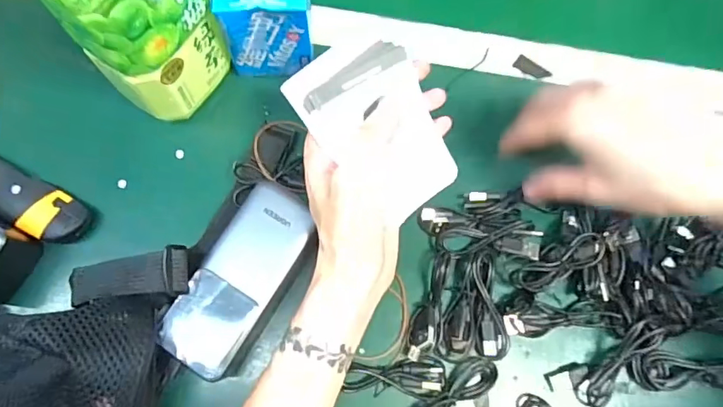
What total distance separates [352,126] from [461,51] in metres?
0.17

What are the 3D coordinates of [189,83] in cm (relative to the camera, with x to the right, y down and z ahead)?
(-12.9, -9.0, 35.9)

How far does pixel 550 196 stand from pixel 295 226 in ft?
0.58

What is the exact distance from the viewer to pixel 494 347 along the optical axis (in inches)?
14.31

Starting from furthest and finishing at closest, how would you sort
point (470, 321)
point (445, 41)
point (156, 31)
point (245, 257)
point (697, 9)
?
point (697, 9) > point (445, 41) > point (470, 321) > point (245, 257) > point (156, 31)

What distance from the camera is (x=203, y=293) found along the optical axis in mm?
323

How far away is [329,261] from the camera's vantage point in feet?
1.01

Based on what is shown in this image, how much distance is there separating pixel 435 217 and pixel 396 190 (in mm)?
70

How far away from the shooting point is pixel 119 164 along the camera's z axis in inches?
15.13

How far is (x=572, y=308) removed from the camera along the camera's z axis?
387mm

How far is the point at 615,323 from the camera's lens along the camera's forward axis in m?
0.38

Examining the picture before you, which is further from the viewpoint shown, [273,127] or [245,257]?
[273,127]

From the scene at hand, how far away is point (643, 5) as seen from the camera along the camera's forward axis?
0.54m

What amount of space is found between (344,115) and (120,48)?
5.53 inches

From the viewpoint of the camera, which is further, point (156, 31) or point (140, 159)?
point (140, 159)

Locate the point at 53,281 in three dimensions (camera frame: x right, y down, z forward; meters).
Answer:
(-0.239, 0.061, 0.370)

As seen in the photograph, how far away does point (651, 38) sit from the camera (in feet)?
1.90

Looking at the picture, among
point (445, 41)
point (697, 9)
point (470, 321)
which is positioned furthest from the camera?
point (697, 9)

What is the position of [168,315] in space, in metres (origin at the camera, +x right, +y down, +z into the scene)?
(-0.125, 0.072, 0.317)

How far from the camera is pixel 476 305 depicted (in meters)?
0.37

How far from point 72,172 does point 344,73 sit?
237mm

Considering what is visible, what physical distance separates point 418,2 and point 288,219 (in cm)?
31.2

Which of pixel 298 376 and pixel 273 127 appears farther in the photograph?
pixel 273 127
